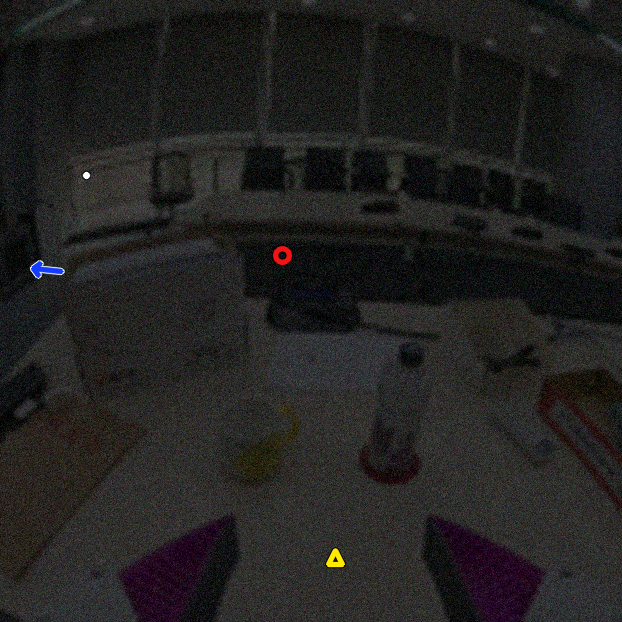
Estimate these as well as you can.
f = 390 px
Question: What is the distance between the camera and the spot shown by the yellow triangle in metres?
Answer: 0.38 m

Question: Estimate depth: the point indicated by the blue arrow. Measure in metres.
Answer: 3.37 m

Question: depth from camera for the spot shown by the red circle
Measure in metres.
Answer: 2.28 m

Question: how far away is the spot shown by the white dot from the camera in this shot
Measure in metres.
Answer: 4.43 m

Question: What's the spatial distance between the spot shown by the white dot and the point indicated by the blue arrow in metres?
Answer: 1.75 m

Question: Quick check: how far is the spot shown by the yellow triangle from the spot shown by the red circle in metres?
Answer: 2.00 m

